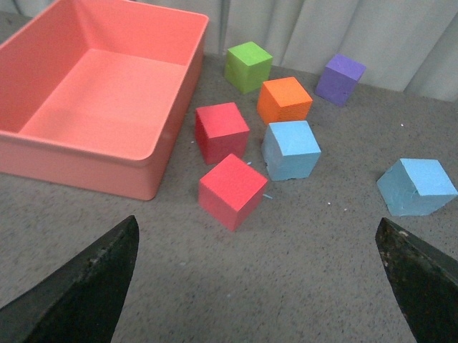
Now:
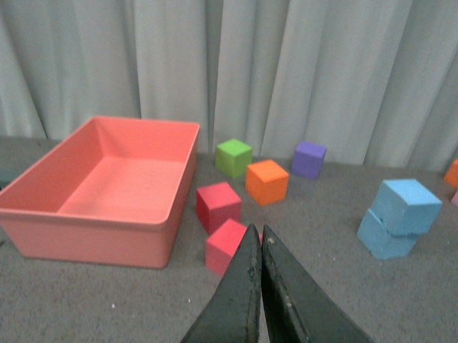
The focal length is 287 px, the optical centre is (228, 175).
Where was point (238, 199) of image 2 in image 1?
[245, 127]
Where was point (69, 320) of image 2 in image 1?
[43, 250]
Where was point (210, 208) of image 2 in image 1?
[210, 136]
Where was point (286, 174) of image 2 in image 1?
[308, 99]
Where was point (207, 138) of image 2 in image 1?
[218, 35]
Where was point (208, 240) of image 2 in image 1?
[202, 179]
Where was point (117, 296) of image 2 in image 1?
[96, 228]
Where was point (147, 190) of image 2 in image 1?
[140, 99]
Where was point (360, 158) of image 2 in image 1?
[403, 82]
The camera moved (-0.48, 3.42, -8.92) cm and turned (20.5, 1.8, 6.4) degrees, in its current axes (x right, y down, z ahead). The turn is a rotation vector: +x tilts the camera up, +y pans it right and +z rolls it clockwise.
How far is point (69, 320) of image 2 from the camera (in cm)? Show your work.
Match in image 1: (43, 250)
Lens distortion: small
Without the rotation = (43, 250) rotated by (-20.5, -1.8, -6.4) degrees = (9, 408)
Shift in y = 408 - 320 = 88 px
Pixels from centre = 408 - 175 = 233 px
Depth = (focal length · move down - pixels from centre · move ahead) / shift = (287 · 3.42 - 233 · (-8.92)) / 88 = (981.54 - (-2078.36)) / 88 = 3059.9 / 88 = 34.8 cm
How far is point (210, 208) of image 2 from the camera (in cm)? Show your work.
Match in image 1: (210, 136)
Lens distortion: small
Without the rotation = (210, 136) rotated by (-20.5, -1.8, -6.4) degrees = (202, 243)
Shift in y = 243 - 208 = 35 px
Pixels from centre = 243 - 175 = 68 px
Depth = (focal length · move down - pixels from centre · move ahead) / shift = (287 · 3.42 - 68 · (-8.92)) / 35 = (981.54 - (-606.56)) / 35 = 1588.1 / 35 = 45.4 cm
